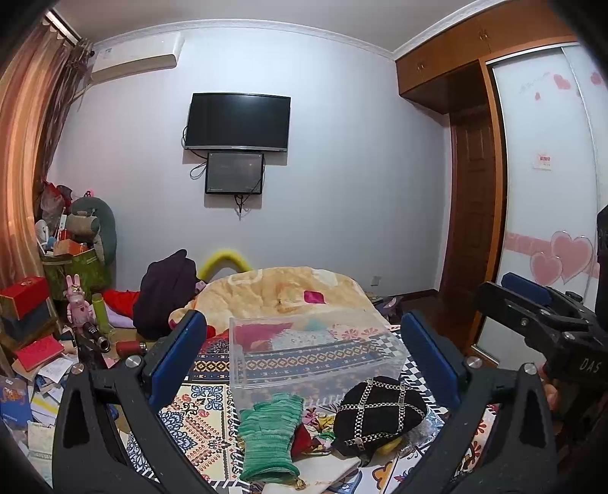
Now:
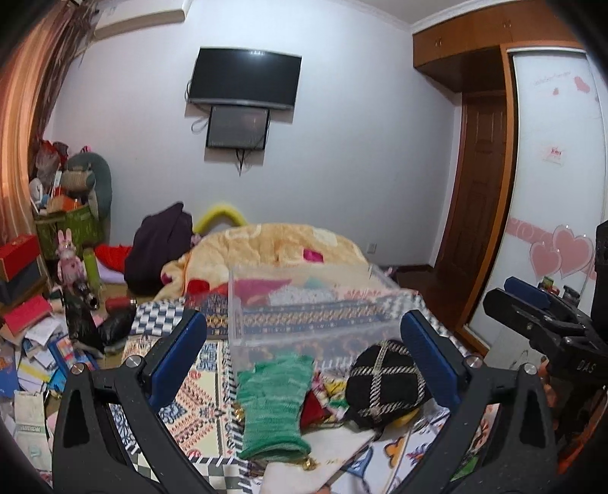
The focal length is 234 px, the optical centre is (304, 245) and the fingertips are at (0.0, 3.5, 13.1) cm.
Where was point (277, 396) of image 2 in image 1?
[271, 429]
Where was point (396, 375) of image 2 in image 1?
[379, 408]
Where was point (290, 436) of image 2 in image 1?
[282, 462]
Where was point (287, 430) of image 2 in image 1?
[280, 457]
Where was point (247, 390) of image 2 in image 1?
[247, 425]
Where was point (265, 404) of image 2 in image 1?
[261, 436]
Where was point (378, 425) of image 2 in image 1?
[364, 452]
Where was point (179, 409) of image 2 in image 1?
[190, 442]
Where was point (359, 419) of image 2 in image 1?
[344, 448]
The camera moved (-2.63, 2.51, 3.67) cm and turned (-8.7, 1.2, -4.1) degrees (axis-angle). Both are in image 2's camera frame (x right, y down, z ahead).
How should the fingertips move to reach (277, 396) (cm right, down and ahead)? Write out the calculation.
Match in image 1: (271, 429)
Lens distortion: too large to triangulate
Estimated depth ≈ 16.7 cm
Right of the camera ≈ -2.3 cm
Down from the camera ≈ 12.7 cm
From the fingertips = (right, down, depth) - fingertips = (-2.3, 12.7, 16.7) - (0.0, 3.5, 13.1) = (-2.3, 9.2, 3.6) cm
Between the fingers? no
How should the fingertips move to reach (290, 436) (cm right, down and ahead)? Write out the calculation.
Match in image 1: (282, 462)
Lens distortion: too large to triangulate
Estimated depth ≈ 13.5 cm
Right of the camera ≈ -1.1 cm
Down from the camera ≈ 14.7 cm
From the fingertips = (right, down, depth) - fingertips = (-1.1, 14.7, 13.5) - (0.0, 3.5, 13.1) = (-1.1, 11.2, 0.4) cm
Between the fingers? no
